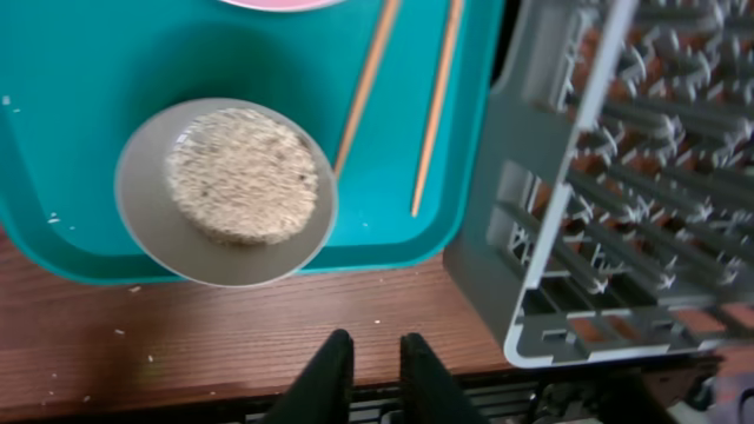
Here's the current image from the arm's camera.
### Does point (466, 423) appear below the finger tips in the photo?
yes

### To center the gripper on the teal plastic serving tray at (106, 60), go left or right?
left

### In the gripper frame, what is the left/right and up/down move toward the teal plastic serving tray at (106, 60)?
left: 0.155 metres; up: 0.055 metres

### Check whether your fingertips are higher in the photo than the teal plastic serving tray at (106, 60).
no

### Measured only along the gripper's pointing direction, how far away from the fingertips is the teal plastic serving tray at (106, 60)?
roughly 0.161 metres

